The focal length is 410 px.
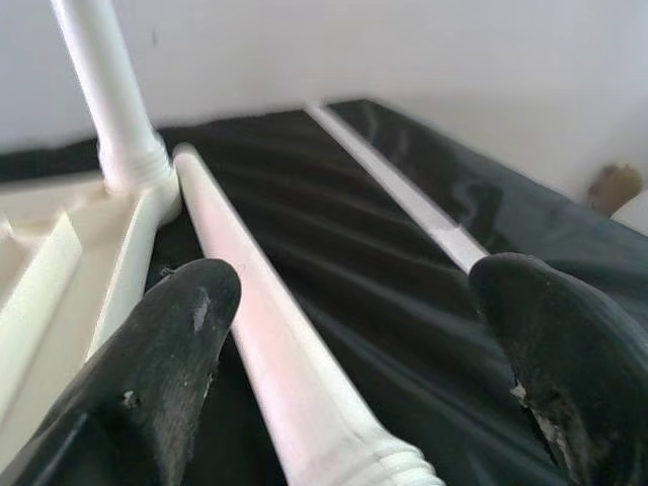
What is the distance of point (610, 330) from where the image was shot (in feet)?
0.210

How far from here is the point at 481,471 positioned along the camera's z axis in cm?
16.3

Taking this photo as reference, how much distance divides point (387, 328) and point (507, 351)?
149 mm

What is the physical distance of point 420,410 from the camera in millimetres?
187

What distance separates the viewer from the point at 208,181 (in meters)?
0.349

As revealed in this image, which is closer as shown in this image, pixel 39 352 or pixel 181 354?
pixel 181 354

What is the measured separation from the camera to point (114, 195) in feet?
0.999

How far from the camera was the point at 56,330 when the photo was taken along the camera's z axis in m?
0.226

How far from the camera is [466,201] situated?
0.374 meters

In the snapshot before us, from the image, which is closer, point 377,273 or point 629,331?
point 629,331

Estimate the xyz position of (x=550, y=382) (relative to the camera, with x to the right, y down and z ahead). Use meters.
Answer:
(0.039, 0.025, 0.070)

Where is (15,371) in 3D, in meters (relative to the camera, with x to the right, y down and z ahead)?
(-0.147, 0.063, 0.195)

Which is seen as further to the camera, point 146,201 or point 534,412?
point 146,201

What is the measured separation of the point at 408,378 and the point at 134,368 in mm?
167

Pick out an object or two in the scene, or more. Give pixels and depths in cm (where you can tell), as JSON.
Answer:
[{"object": "loose leg", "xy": [264, 335]}, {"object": "thin white strip", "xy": [390, 186], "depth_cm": 40.8}]

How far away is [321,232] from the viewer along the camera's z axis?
32.5 cm

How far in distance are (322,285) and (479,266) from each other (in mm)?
174
